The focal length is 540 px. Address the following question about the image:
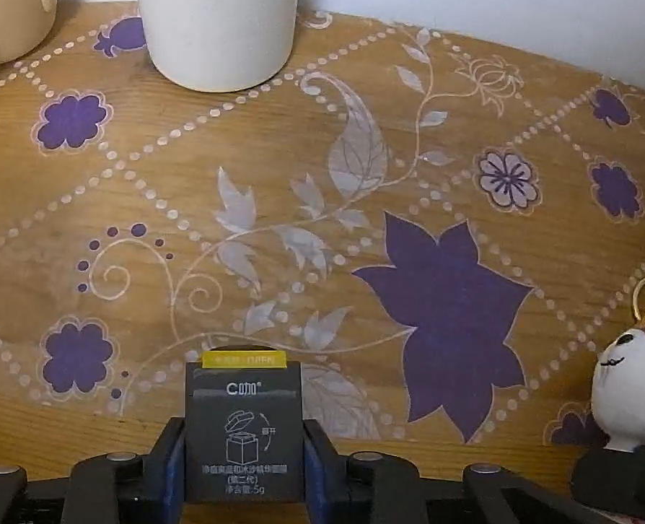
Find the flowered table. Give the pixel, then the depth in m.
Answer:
(174, 206), 0.192 m

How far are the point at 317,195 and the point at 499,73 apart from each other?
0.121m

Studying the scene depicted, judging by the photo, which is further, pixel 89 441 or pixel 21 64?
pixel 21 64

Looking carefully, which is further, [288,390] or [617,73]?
[617,73]

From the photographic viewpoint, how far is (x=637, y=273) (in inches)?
8.34

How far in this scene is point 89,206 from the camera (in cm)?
18.7

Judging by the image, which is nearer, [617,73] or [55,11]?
[55,11]

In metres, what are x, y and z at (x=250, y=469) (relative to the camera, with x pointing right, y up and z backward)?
(-0.017, -0.051, -0.124)

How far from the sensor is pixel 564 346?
0.192 meters

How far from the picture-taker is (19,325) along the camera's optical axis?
16.6 cm

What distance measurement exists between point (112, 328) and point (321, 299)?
0.237 feet

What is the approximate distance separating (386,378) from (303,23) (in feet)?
0.547

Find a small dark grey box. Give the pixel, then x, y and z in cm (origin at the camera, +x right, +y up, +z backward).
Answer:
(244, 430), at (-1.9, -4.1, -12.7)

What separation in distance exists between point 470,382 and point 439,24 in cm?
17.5

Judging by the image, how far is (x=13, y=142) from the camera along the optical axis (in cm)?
19.5

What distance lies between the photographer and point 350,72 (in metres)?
0.230

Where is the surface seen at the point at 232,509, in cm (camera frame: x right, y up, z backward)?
(-2.7, -7.7, -15.4)

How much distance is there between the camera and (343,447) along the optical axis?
16.6 centimetres

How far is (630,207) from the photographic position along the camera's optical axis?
22.6 cm
